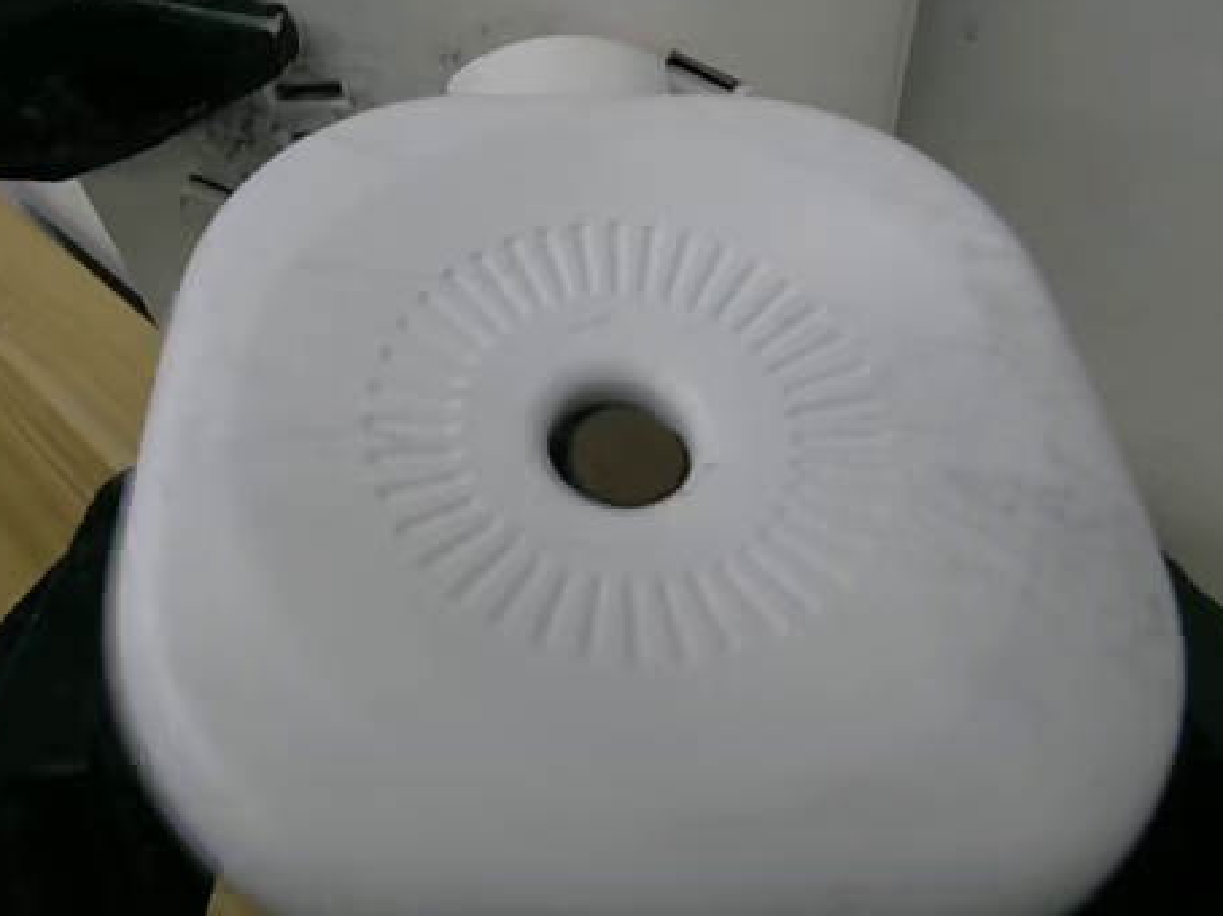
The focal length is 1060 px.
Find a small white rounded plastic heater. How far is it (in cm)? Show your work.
Location: (639, 575)
Edges: (124, 532), (1145, 527)
Size in pixels = sqrt((1145 - 124)^2 + (532 - 527)^2) = 1021 px
True size: about 6.3 cm
Depth = focal length * true size / size in pixels = 1060 * 6.3 / 1021 = 6.5 cm
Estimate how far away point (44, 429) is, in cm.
41.2
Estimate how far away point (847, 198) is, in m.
0.076
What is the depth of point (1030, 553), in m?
0.061
